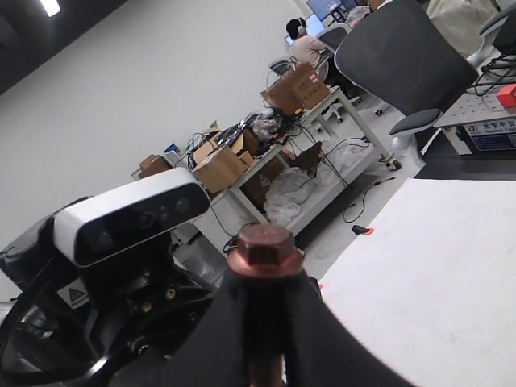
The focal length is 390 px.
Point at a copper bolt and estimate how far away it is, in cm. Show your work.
Position in the image: (266, 253)
Edges: (233, 251), (297, 251)
Size in pixels = 297 - 233 = 64 px
Real size ≈ 1.7 cm
Depth = focal length · real size / size in pixels = 390 · 1.7 / 64 = 10.4 cm
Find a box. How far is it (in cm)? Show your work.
Position in the image: (219, 171)
Edges: (208, 157), (232, 183)
Size in pixels = √((232 - 208)² + (183 - 157)²) = 35 px
Real size ≈ 21.4 cm
Depth = focal length · real size / size in pixels = 390 · 21.4 / 35 = 238.5 cm
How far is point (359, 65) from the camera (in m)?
1.506
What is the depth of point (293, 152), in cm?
321.2
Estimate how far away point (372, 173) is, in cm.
280.1
